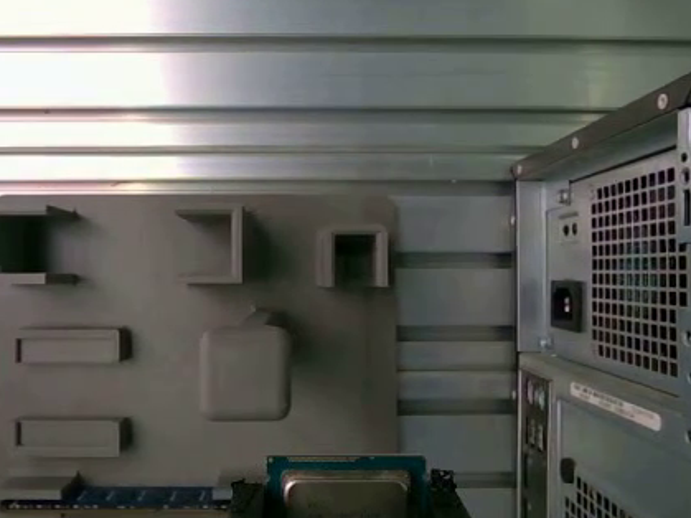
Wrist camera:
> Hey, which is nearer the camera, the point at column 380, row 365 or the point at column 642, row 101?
point at column 642, row 101
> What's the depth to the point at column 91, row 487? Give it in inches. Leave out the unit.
13.2
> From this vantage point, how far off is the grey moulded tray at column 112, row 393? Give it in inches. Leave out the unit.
13.4
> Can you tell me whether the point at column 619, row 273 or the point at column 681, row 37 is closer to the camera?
point at column 619, row 273
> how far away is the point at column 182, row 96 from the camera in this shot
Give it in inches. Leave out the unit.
13.9
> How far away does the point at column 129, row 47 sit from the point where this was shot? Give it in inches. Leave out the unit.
13.9
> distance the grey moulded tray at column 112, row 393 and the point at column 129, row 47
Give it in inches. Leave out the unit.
7.4
